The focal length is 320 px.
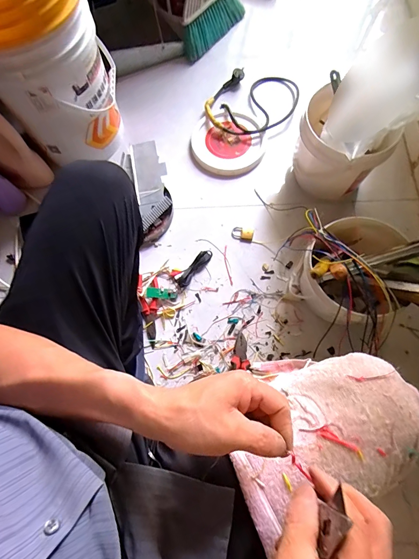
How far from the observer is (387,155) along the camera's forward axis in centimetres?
73.7

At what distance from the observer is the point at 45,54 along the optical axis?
0.639 metres

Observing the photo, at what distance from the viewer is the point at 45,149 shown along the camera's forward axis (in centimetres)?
89.1

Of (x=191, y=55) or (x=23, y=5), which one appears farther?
(x=191, y=55)

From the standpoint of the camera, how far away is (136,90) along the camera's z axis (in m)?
1.056

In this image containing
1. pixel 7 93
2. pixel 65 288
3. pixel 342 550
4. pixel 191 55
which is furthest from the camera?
pixel 191 55

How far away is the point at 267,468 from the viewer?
13.19 inches

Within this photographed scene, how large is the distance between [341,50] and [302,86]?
0.755 feet

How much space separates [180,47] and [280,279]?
864 mm

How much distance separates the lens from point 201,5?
1.051 metres

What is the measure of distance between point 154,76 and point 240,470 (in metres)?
1.184

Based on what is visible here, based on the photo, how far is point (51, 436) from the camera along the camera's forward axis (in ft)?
0.943

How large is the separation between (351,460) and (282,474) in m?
0.072

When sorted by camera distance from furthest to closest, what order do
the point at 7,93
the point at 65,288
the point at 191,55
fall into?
the point at 191,55
the point at 7,93
the point at 65,288

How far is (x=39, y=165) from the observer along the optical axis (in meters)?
0.876

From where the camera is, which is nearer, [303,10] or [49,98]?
[49,98]

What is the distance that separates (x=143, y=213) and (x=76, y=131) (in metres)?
0.274

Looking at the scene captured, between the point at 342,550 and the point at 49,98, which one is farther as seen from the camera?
the point at 49,98

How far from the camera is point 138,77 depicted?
106.9 cm

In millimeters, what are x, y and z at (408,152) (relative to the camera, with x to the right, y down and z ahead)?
(555, -353, 891)

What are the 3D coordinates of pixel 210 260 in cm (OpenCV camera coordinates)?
(0.4, -5.1, 86.2)

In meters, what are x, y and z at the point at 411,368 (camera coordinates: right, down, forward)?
(0.473, 0.208, 0.748)

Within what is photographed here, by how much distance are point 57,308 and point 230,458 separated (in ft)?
0.955
